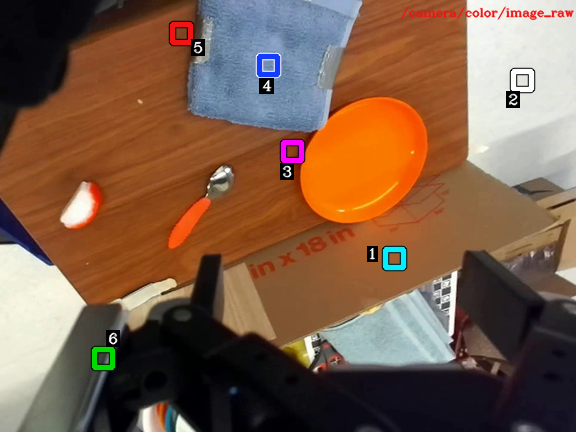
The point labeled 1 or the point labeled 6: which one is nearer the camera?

The point labeled 6.

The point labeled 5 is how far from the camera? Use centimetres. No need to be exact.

45 centimeters.

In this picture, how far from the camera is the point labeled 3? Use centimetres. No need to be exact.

56 centimeters.

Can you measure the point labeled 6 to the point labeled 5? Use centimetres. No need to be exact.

43 centimeters.

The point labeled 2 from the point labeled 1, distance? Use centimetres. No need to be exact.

122 centimeters.

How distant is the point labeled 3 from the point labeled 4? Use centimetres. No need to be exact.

12 centimeters.

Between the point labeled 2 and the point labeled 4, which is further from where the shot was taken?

The point labeled 2.

